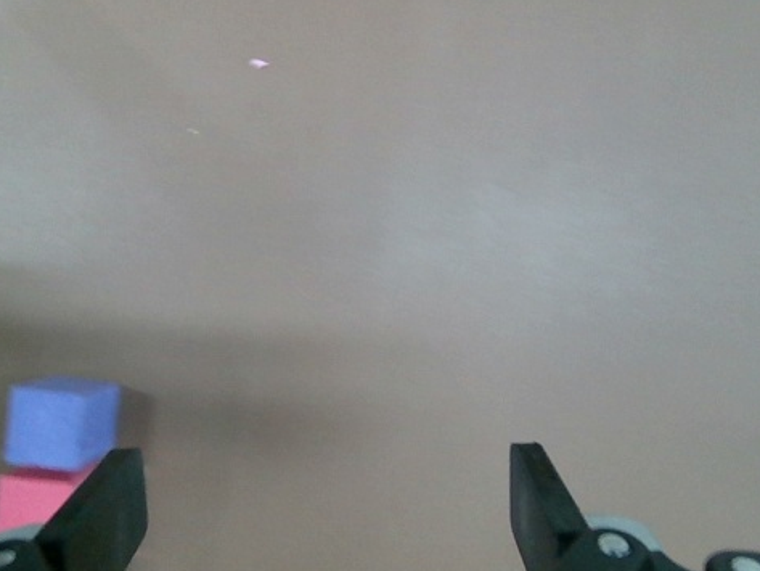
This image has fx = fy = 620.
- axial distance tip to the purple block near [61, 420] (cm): 30.8
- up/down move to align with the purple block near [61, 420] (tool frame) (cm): down by 12.8
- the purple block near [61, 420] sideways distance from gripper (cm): left by 22.7
